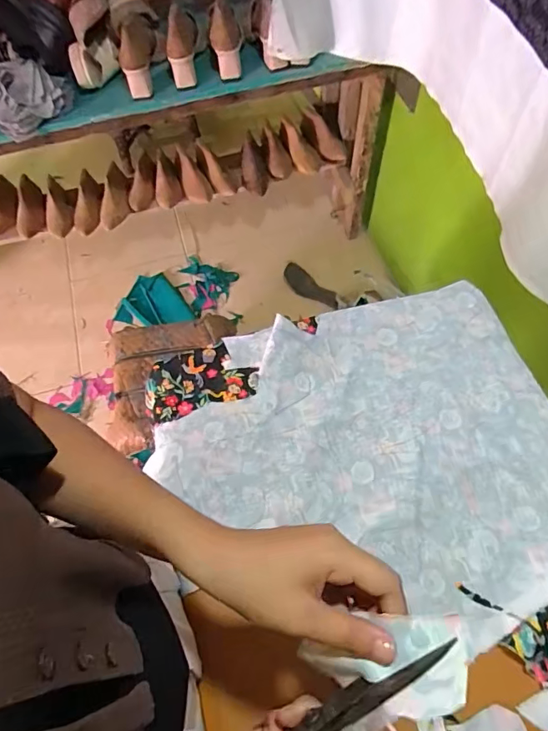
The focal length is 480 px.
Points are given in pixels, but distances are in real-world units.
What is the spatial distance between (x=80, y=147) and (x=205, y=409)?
63.63 inches

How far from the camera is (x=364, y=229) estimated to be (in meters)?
1.57

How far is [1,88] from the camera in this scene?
1008mm

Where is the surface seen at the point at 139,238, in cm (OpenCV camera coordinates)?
(-45.0, -42.4, 162.6)

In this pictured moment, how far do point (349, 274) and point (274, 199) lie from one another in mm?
374

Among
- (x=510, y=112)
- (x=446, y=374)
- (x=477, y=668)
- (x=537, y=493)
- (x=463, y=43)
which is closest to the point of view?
(x=477, y=668)

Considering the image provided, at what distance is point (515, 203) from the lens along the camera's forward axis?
0.82 m

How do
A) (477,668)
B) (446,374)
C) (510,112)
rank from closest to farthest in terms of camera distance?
(477,668), (446,374), (510,112)

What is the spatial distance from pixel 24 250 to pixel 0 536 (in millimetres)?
1654

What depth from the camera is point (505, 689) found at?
455 mm

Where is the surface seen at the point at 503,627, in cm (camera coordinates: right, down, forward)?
(23.0, 26.3, 47.8)

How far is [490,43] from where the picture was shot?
86.3 cm

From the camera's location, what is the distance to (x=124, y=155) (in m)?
1.88

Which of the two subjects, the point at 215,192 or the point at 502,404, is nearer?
the point at 502,404

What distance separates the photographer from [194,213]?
1.70 meters

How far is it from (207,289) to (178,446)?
3.423ft

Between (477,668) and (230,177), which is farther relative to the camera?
(230,177)

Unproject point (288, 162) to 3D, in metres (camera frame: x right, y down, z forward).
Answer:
(0.039, -0.582, 1.414)

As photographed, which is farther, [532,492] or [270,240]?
[270,240]

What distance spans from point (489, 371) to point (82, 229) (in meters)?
1.18

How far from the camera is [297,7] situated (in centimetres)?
115.2

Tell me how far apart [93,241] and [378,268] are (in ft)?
3.11

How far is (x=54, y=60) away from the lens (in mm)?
1074
